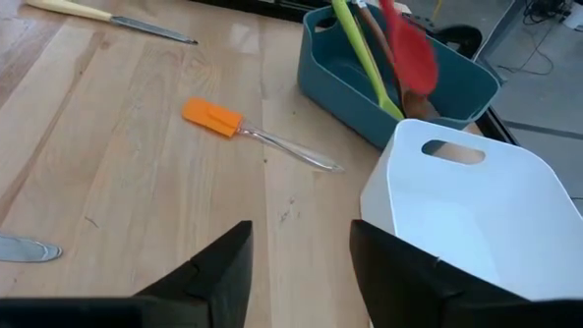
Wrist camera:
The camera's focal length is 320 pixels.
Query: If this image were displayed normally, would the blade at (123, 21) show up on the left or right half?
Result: Left.
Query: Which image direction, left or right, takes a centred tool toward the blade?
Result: Left.
